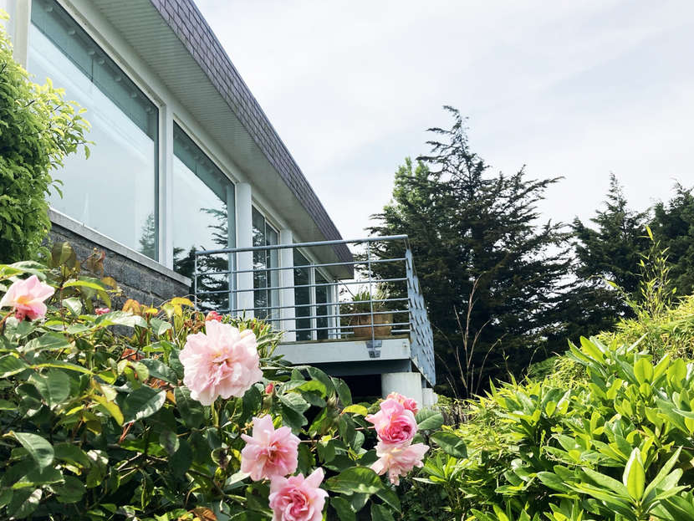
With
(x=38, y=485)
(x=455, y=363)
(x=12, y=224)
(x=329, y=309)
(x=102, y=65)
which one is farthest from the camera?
(x=455, y=363)

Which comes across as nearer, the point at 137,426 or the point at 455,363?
the point at 137,426

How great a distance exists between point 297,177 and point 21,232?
7.41m

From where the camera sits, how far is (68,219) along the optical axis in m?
4.14

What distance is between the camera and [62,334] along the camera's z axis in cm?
136

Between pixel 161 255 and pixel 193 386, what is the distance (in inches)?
207

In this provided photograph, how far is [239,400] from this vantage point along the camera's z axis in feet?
5.17

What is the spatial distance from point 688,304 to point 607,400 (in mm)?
2063

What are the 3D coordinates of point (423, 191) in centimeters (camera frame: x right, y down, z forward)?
(258, -231, 2070)

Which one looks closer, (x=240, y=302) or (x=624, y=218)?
(x=240, y=302)

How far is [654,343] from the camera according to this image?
2.99 meters

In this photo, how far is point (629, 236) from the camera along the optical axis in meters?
21.7

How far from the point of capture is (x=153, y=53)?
6.01 m

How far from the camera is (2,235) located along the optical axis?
2.88 m

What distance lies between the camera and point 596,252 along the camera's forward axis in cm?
2147

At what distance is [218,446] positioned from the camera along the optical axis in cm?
137

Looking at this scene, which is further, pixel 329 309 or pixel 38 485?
pixel 329 309

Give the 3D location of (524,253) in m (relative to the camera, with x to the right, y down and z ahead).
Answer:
(5.51, -0.20, 19.07)

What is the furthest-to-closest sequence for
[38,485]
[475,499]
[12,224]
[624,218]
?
[624,218] → [12,224] → [475,499] → [38,485]

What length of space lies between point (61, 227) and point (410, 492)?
281 centimetres

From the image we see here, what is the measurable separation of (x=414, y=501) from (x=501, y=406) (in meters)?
1.05

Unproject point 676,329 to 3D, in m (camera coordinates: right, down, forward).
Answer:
(1.55, 0.32, 2.90)

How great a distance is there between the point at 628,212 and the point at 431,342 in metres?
13.6
